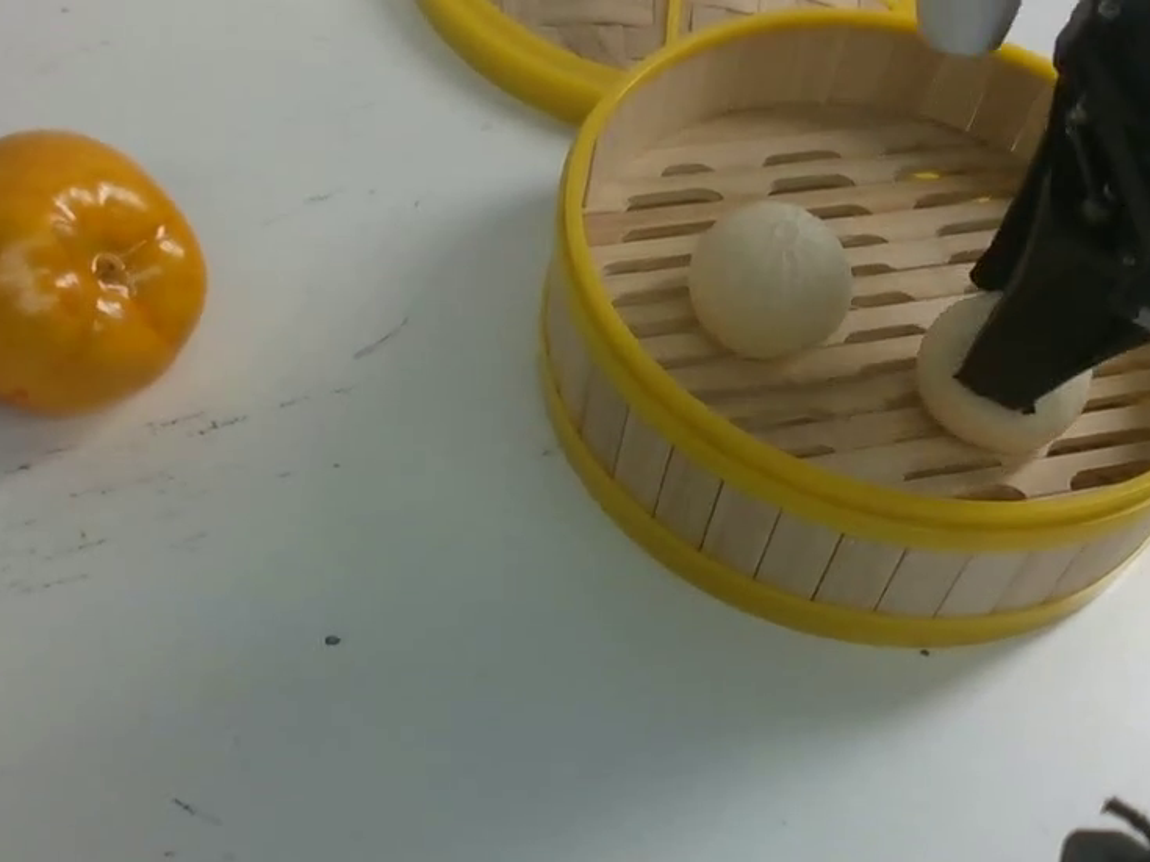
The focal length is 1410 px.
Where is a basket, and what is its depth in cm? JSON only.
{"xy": [778, 471], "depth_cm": 36.9}
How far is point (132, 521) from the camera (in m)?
0.413
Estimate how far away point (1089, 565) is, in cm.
40.7
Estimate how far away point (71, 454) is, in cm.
42.3
